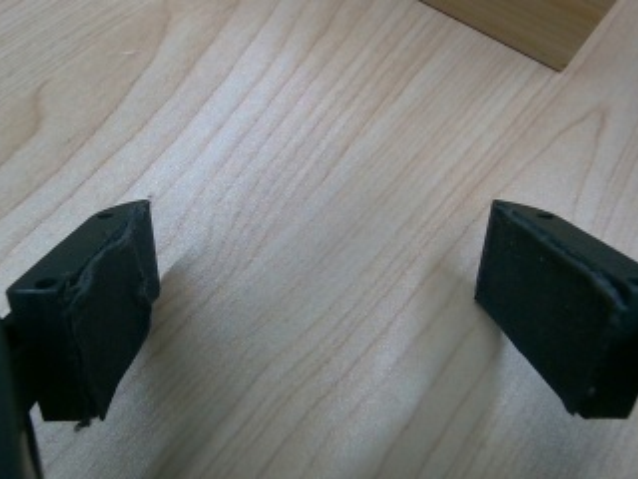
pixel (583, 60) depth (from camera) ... 14 cm
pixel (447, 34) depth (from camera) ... 14 cm
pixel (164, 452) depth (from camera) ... 9 cm
